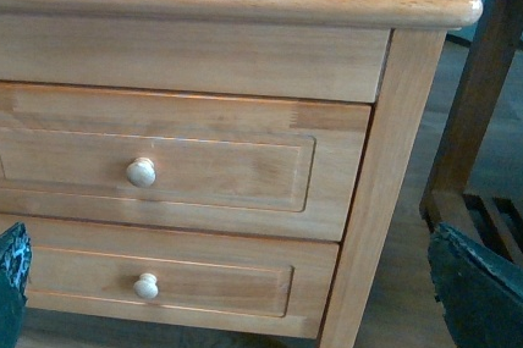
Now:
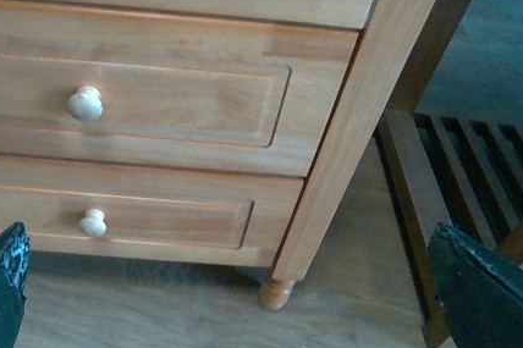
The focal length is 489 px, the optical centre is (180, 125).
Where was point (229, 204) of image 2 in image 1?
[270, 269]
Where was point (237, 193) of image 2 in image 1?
[278, 258]
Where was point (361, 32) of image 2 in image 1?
[372, 105]
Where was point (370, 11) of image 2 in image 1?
[378, 87]
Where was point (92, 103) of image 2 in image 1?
[146, 170]
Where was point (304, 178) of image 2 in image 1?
[339, 243]
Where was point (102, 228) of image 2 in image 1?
[153, 291]
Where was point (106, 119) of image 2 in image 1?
[158, 186]
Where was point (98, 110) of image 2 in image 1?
[151, 177]
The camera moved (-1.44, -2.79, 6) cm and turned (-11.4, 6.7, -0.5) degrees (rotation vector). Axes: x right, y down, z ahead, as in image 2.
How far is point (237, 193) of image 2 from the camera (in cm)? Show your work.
Match in image 1: (278, 258)
Lens distortion: small
Without the rotation = (278, 258) rotated by (11.4, -6.7, 0.5) degrees = (217, 157)
Shift in y = 157 - 193 = -36 px
Pixels from centre = 157 - 125 = 32 px
Depth = (focal length · move down - pixels from centre · move ahead) / shift = (489 · (-2.79) - 32 · 6) / (-36) = (-1364.31 - 192) / (-36) = -1556.31 / (-36) = 43.2 cm
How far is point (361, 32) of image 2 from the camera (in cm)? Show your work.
Match in image 1: (372, 105)
Lens distortion: small
Without the rotation = (372, 105) rotated by (11.4, -6.7, 0.5) degrees = (313, 9)
Shift in x = 313 - 361 = -48 px
Pixels from centre = 313 - 180 = 133 px
Depth = (focal length · move right - pixels from centre · move ahead) / shift = (489 · (-1.44) - 133 · 6) / (-48) = (-704.16 - 798) / (-48) = -1502.16 / (-48) = 31.3 cm
